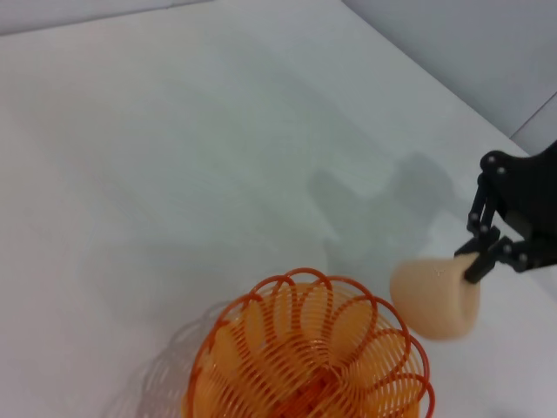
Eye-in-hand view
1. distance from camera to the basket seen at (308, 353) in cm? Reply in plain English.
Its depth is about 34.8 cm.
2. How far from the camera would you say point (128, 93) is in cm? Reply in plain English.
It's 47.3 cm away.
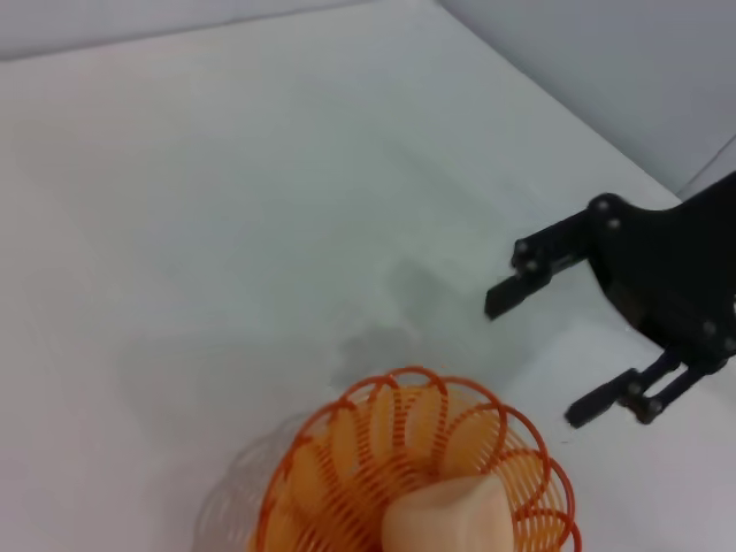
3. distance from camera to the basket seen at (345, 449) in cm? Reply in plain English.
Its depth is about 32.3 cm.
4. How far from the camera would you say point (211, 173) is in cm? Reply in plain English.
It's 46.8 cm away.
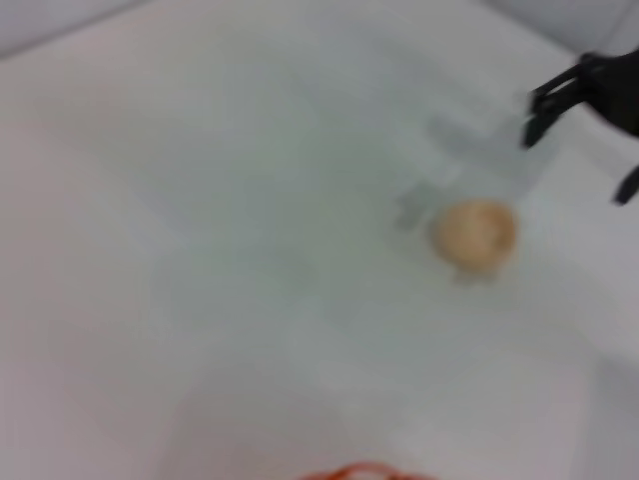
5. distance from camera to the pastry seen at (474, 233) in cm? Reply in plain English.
Its depth is about 47.7 cm.
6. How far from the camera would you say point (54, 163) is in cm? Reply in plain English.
It's 42.0 cm away.
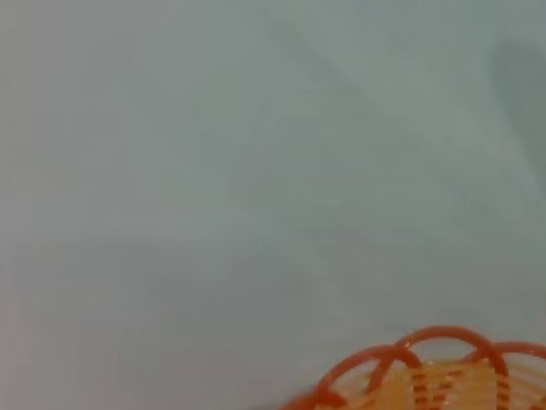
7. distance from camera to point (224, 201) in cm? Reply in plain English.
Its depth is about 42.1 cm.
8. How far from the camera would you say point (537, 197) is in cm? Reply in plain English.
It's 49.4 cm away.
